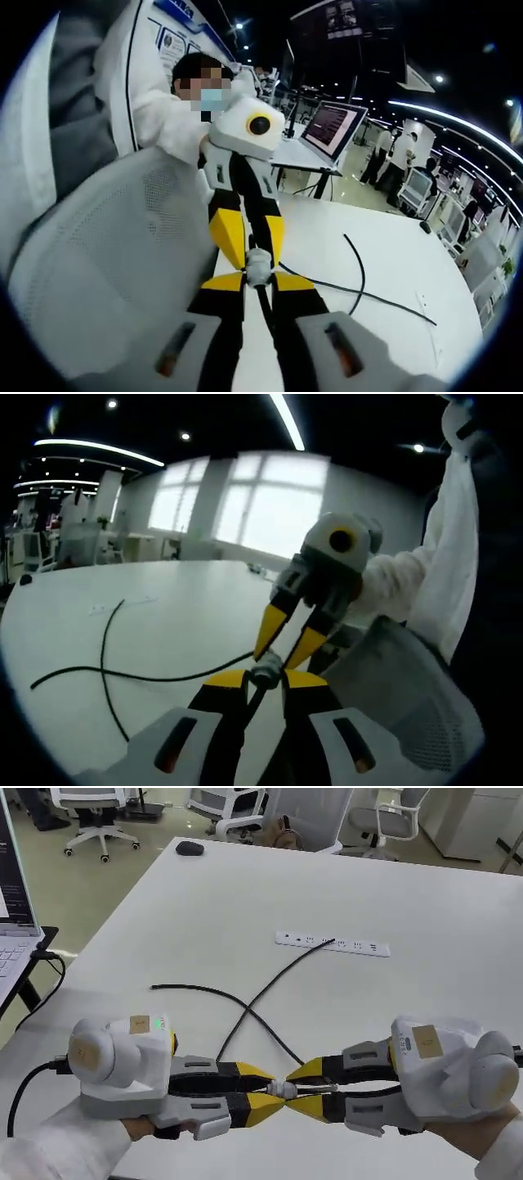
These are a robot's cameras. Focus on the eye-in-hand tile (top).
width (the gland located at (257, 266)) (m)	0.02
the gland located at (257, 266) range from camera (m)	0.12
